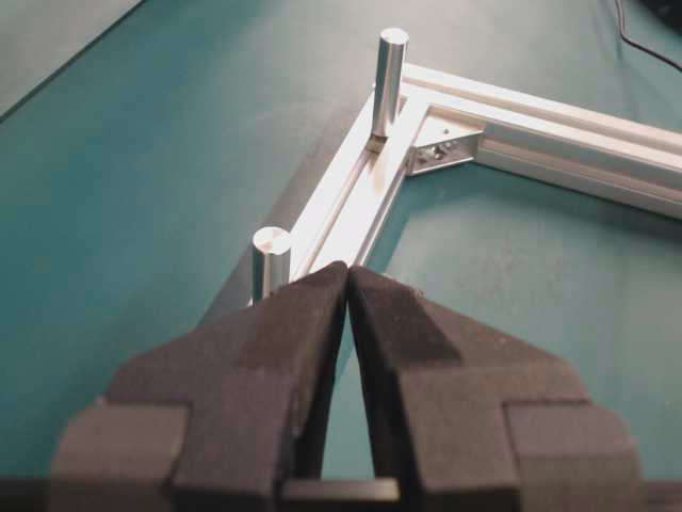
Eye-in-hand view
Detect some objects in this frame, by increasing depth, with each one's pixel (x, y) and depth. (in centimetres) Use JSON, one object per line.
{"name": "silver metal cylinder", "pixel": [271, 245], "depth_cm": 20.1}
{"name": "silver metal cylinder", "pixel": [393, 42], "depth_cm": 28.0}
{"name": "aluminum profile frame", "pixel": [444, 120], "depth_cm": 35.2}

